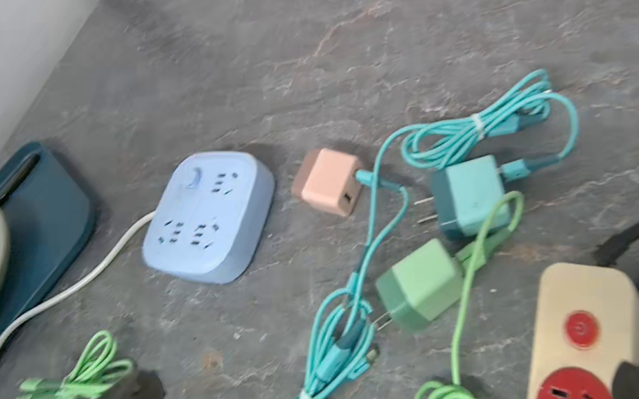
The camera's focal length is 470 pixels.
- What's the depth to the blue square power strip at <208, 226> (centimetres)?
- 39.0 centimetres
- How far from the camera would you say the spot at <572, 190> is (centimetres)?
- 28.2 centimetres
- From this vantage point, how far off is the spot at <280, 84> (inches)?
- 18.3 inches
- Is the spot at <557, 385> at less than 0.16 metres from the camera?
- Nope
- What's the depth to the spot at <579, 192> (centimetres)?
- 27.9 centimetres
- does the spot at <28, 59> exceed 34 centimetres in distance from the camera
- Yep
